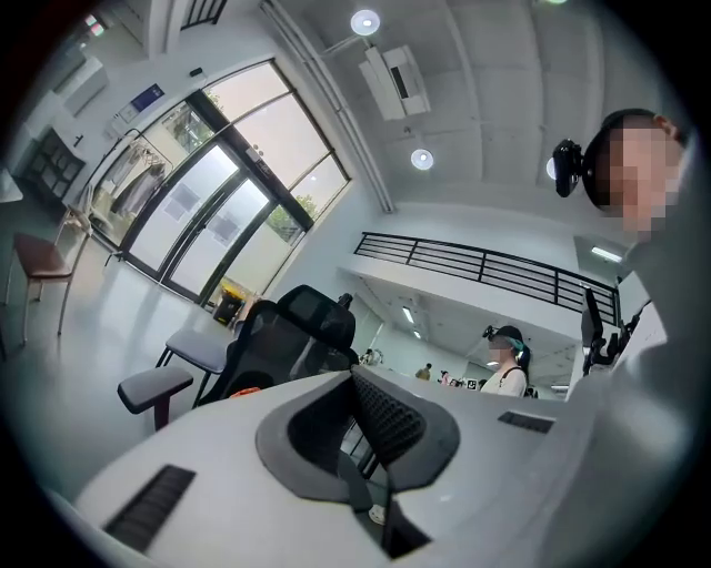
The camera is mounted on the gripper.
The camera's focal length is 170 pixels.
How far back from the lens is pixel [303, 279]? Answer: About 3.64 m
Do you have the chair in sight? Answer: Yes
